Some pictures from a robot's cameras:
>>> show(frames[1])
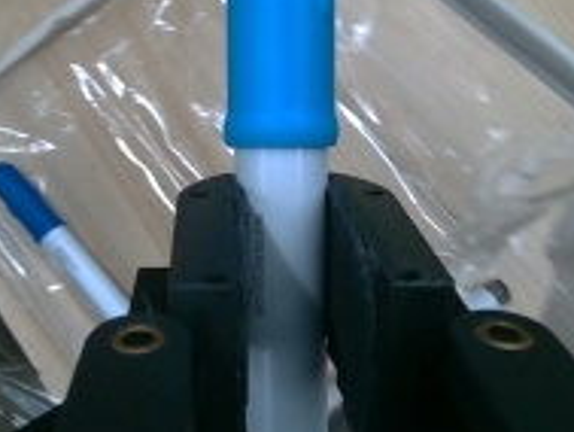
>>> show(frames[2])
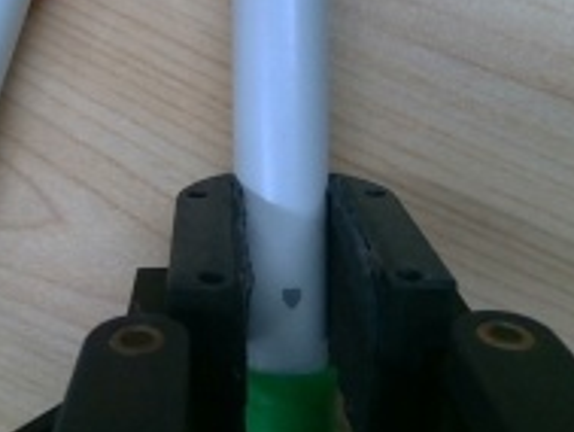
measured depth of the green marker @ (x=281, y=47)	8.3 centimetres
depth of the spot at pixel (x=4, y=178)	11.2 centimetres
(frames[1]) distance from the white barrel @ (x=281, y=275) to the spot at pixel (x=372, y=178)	24.5 centimetres
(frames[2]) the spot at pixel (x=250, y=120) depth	8.5 centimetres
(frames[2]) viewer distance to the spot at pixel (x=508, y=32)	11.4 centimetres
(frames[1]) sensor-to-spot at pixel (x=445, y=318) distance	8.2 centimetres
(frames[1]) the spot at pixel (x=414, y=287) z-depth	8.0 centimetres
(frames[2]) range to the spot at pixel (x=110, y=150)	11.2 centimetres
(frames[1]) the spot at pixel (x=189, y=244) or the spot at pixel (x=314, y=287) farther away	the spot at pixel (x=314, y=287)
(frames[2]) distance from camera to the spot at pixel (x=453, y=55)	11.4 centimetres
